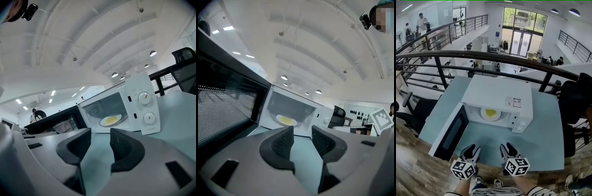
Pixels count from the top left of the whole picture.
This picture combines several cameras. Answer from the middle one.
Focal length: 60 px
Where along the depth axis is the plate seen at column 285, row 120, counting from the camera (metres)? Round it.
0.39
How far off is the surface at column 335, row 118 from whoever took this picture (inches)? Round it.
36
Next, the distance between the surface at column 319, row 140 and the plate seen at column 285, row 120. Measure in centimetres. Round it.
34
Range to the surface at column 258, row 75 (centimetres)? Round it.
16
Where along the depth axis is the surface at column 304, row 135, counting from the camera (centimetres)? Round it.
34
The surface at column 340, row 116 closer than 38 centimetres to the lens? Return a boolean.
False
